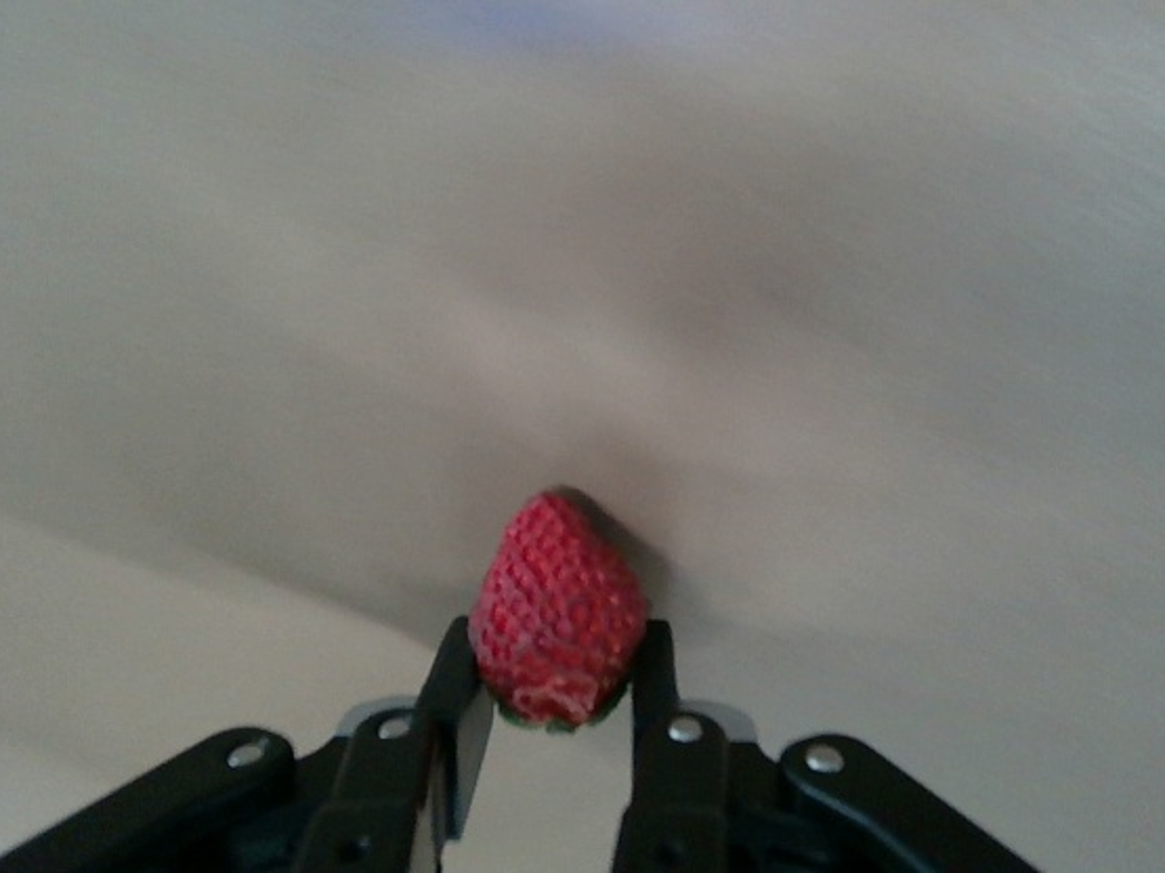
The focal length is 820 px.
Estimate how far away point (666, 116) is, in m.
0.120
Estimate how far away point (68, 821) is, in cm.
9.8
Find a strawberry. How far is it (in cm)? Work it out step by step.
Position in the image: (559, 611)
Opposite edges: (520, 718), (602, 509)
Apparent span = √((602 − 520)² + (718 − 509)²) = 225 px
Physical span ≈ 3.9 cm
Distance = focal length × physical span ÷ apparent span = 820 × 3.9 ÷ 225 = 14.2 cm
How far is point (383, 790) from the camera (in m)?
0.104
